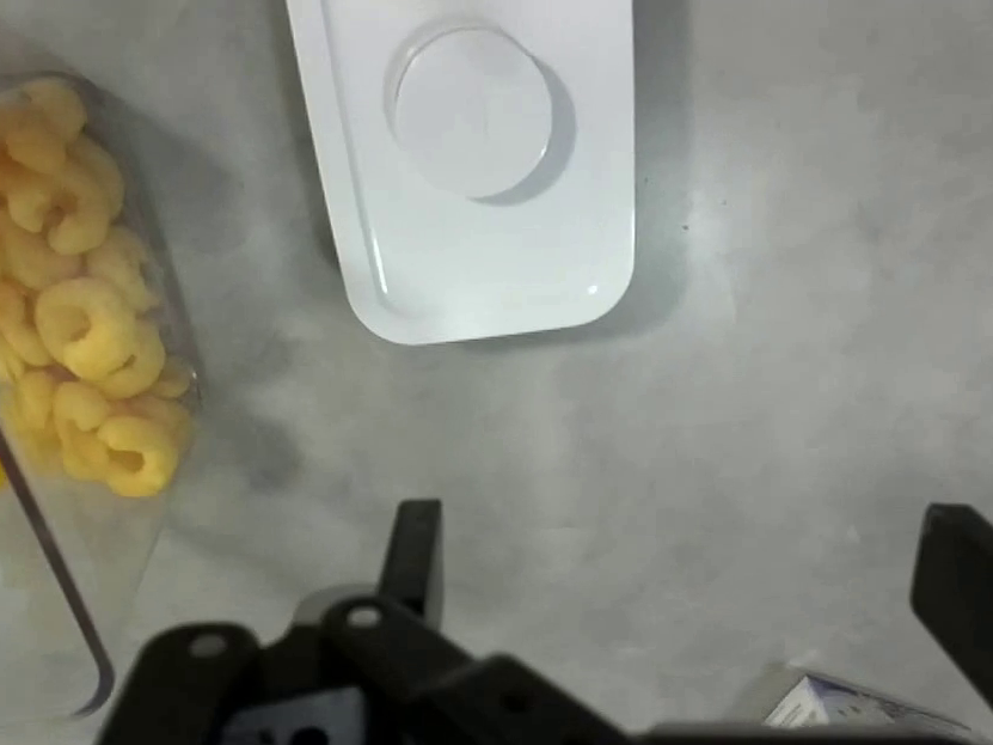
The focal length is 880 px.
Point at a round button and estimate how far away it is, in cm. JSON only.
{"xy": [471, 110], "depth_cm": 31.5}
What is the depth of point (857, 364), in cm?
38.9
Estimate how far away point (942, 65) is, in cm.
32.1
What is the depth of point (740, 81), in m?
0.318
